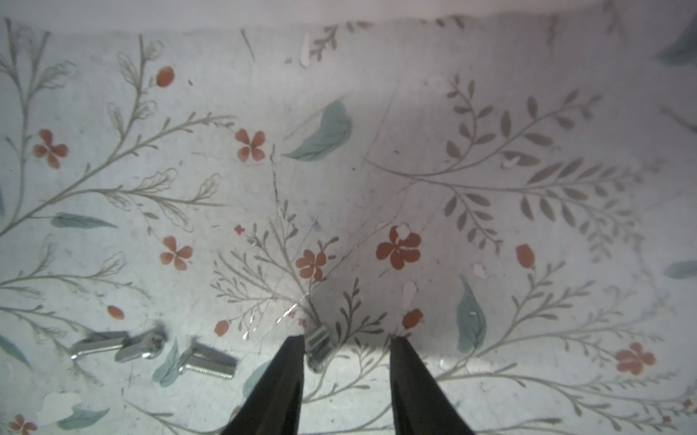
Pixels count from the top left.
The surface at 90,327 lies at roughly 0.12m from the camera.
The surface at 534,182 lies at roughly 0.09m from the camera.
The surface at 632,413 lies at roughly 0.10m from the camera.
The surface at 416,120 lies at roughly 0.09m from the camera.
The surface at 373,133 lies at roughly 0.09m from the camera.
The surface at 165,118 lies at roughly 0.10m from the camera.
